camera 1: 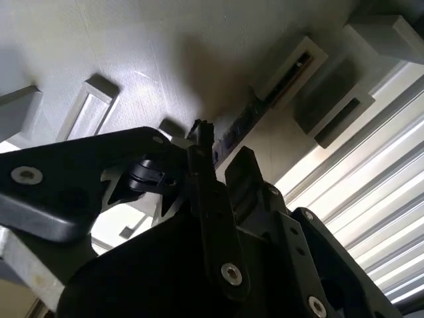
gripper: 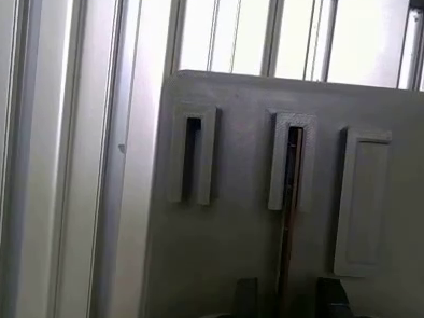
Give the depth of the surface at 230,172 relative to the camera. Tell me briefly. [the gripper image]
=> 169 mm or so.
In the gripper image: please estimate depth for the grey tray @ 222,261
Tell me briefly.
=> Estimated at 171 mm.
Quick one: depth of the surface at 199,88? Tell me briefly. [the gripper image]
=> Somewhere near 167 mm.
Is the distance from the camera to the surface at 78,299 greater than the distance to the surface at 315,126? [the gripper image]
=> yes
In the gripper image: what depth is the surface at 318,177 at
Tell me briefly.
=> I'd say 165 mm.
